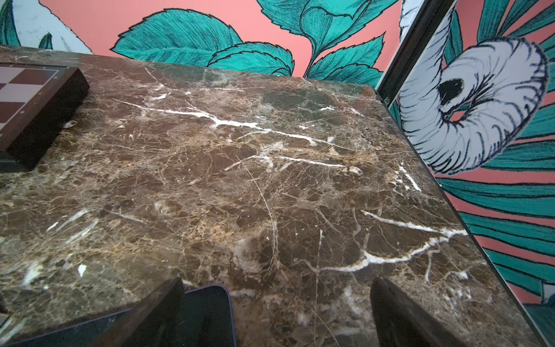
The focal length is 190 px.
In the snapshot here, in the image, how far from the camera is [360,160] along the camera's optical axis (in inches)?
10.16

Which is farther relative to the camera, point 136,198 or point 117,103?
point 117,103

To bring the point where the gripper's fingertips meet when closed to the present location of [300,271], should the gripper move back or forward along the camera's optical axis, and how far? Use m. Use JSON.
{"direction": "forward", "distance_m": 0.070}

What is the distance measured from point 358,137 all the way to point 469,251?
171mm

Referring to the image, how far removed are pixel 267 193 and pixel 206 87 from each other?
0.696 ft

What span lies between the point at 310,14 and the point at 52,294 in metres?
0.46

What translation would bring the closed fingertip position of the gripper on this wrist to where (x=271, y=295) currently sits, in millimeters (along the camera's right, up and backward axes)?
(-3, -35, -56)

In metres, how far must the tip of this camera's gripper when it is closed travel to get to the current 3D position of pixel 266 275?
0.07

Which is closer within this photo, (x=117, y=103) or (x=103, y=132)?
(x=103, y=132)

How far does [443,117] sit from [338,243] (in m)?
0.30

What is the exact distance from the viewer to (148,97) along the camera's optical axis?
0.28 meters

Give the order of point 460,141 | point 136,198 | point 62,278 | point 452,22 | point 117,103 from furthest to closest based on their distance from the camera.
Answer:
point 452,22, point 460,141, point 117,103, point 136,198, point 62,278

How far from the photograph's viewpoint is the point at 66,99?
0.23 meters

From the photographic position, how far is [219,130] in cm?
25.6

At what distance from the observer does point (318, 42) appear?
375 millimetres

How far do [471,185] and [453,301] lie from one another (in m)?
0.19

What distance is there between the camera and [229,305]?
13.5cm

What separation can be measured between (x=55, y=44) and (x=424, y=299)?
0.63 m

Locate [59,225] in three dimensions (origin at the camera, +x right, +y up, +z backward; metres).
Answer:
(-0.180, -0.036, -0.162)

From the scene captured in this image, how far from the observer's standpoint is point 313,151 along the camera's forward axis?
25.7 cm

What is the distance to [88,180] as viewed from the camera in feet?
0.62

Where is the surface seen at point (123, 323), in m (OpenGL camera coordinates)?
(-0.051, -0.046, -0.065)

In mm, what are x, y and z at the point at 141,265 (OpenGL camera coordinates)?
(-105, -63, -152)

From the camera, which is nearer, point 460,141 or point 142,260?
point 142,260

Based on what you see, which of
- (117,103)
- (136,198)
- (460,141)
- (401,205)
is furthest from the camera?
(460,141)

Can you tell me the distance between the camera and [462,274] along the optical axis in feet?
0.60

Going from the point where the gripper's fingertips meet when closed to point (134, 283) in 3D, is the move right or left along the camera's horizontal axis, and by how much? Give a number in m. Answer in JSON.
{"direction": "left", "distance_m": 0.105}
